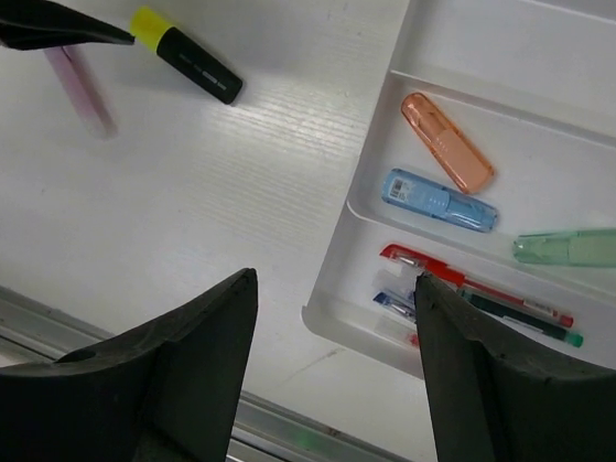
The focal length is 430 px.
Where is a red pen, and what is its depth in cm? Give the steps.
Position in the image: (393, 251)
Edge pixels: (386, 248), (572, 325)
Apparent size = √((572 - 386)² + (325 - 248)²) = 201 px
Real size ≈ 14.7 cm
Depth = focal length · real size / apparent size = 430 · 14.7 / 201 = 31.4 cm
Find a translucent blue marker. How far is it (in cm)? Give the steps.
Position in the image: (409, 191)
Edge pixels: (384, 182), (494, 222)
Apparent size = √((494 - 384)² + (222 - 182)²) = 117 px
Real size ≈ 8.4 cm
Depth = focal length · real size / apparent size = 430 · 8.4 / 117 = 30.9 cm
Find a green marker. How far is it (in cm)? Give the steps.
Position in the image: (597, 248)
Edge pixels: (579, 231), (579, 266)
Apparent size = 266 - 231 = 35 px
Real size ≈ 2.5 cm
Depth = focal length · real size / apparent size = 430 · 2.5 / 35 = 30.7 cm
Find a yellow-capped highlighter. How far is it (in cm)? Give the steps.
Position in the image: (151, 29)
Edge pixels: (135, 16), (236, 95)
Apparent size = √((236 - 135)² + (95 - 16)²) = 128 px
Real size ≈ 10.7 cm
Depth = focal length · real size / apparent size = 430 · 10.7 / 128 = 35.9 cm
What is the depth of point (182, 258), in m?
0.38
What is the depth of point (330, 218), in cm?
35.2
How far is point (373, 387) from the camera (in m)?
0.36
